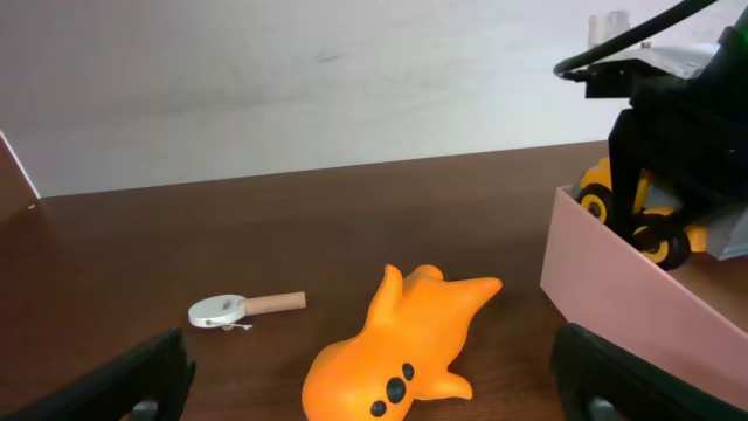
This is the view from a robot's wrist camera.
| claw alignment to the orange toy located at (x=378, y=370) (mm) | 2 to the right, 102 down |
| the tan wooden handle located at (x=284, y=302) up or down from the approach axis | down |
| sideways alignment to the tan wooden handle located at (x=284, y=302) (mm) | 81 to the left |
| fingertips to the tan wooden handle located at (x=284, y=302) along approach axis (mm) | 199 |
